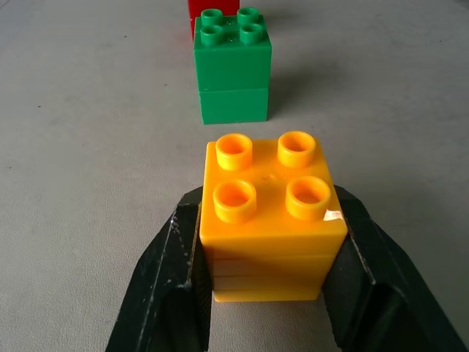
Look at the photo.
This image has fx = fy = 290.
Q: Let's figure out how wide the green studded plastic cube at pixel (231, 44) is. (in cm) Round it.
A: Roughly 3 centimeters.
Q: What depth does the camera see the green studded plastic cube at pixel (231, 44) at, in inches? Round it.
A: Estimated at 5 inches.
